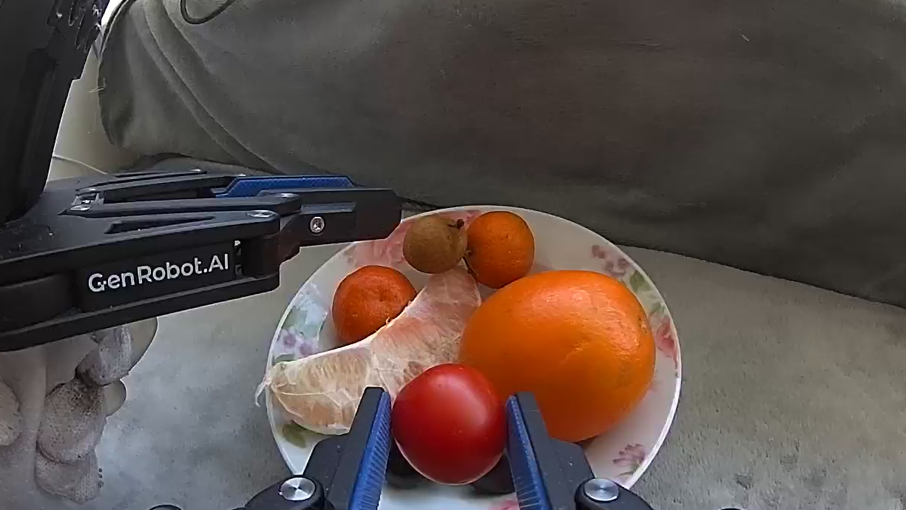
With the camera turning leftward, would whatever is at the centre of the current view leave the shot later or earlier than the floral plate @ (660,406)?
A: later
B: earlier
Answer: A
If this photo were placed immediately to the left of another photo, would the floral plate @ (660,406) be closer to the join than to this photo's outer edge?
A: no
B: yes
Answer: B
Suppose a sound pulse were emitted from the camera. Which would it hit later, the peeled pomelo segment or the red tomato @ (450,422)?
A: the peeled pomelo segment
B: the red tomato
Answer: A
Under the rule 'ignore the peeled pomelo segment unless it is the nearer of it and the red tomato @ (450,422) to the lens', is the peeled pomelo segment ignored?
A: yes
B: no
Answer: A
